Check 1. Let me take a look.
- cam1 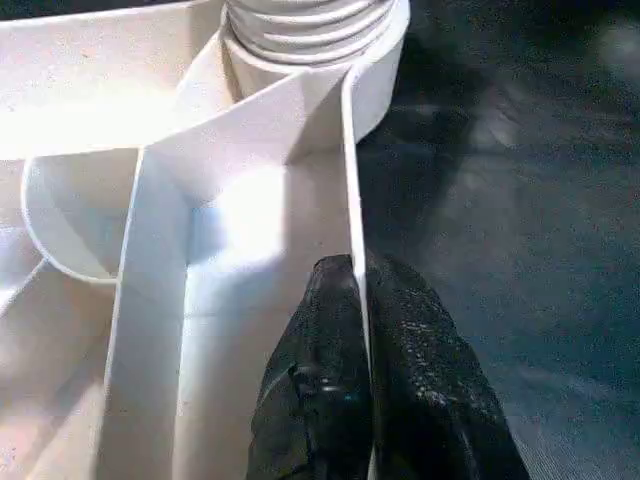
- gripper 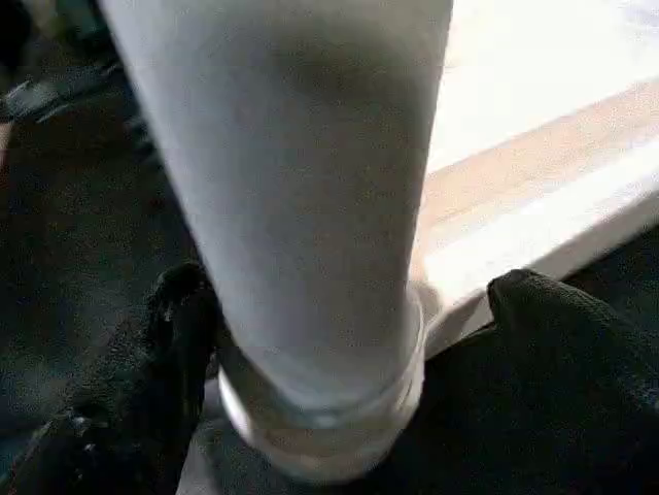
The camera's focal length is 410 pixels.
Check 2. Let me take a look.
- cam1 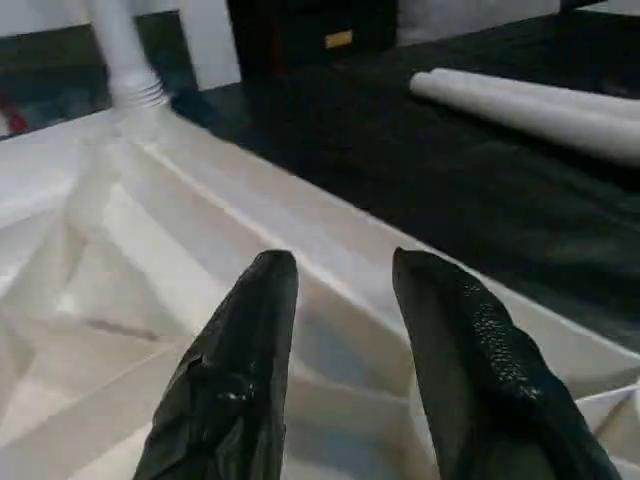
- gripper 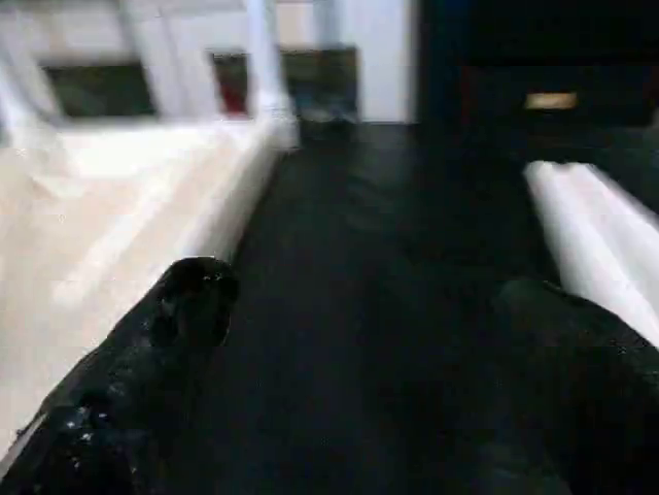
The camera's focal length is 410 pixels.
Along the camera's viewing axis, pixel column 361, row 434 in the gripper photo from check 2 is 187 mm out.
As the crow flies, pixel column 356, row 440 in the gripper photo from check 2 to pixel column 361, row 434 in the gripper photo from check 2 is 3 mm.
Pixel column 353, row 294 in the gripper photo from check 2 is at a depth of 276 mm.
